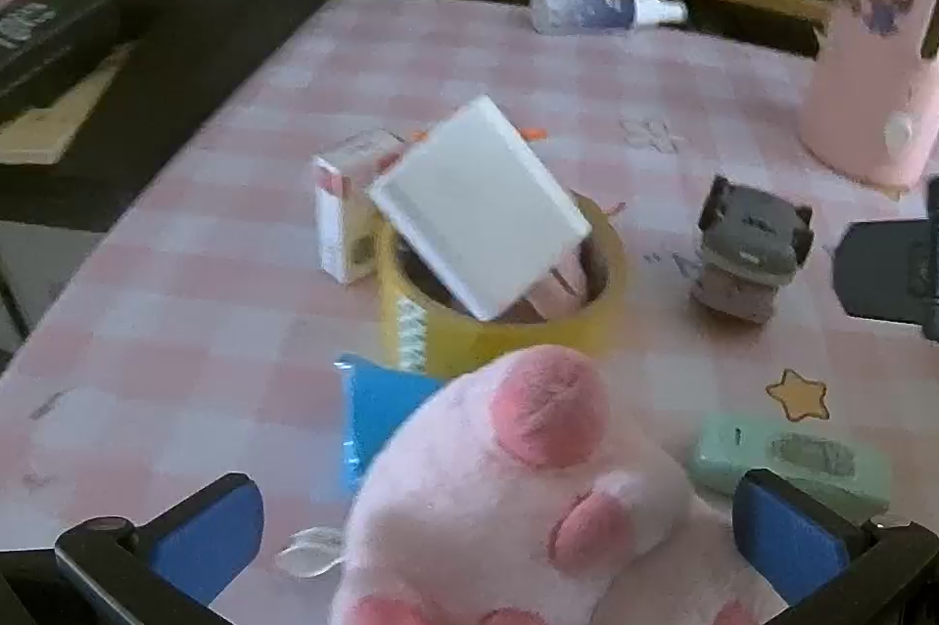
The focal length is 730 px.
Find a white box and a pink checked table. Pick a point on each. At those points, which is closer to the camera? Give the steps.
White box: at (480, 220), depth ≈ 20.3 cm
Pink checked table: at (206, 313), depth ≈ 26.6 cm
Compare the depths: 20.3 < 26.6
Closer: white box
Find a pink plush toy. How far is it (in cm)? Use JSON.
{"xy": [529, 528], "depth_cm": 13.7}
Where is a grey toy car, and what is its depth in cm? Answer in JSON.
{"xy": [749, 254], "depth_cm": 25.1}
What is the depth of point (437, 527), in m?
0.142
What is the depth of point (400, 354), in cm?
24.1
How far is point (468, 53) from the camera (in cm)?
45.7
